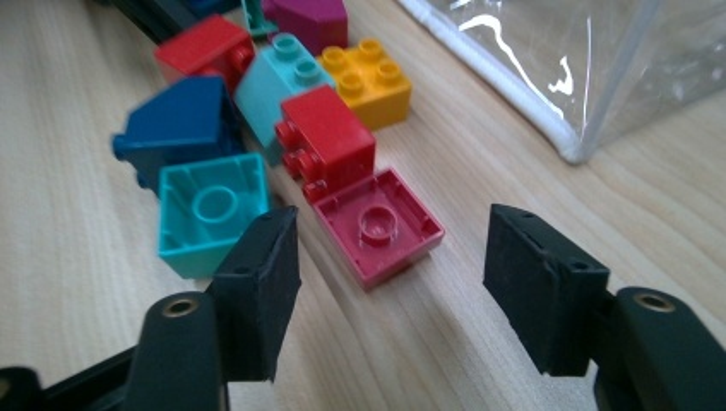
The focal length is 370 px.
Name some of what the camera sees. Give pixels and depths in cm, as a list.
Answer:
- upturned glossy red brick (379, 226): 12.7 cm

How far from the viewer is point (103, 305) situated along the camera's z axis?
11.9cm

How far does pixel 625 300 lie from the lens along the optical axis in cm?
6.2

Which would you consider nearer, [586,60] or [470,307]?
[470,307]

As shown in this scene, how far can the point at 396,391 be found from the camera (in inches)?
4.27

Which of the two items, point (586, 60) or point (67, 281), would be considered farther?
point (586, 60)

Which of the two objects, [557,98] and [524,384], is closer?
[524,384]

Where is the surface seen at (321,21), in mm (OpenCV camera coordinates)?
(-17, -75, 150)

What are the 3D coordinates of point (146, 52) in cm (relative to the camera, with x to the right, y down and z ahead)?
(-10.7, -7.6, 18.3)

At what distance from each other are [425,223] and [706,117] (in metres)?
0.154

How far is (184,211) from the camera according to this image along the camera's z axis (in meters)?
0.121

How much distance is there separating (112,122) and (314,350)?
0.428 feet

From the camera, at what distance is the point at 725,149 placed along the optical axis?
16.1cm

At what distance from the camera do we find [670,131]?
16.6 centimetres

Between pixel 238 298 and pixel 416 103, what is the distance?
131mm

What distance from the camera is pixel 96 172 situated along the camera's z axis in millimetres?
145

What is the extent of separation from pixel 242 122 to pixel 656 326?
0.500 ft

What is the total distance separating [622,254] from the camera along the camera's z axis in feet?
0.438
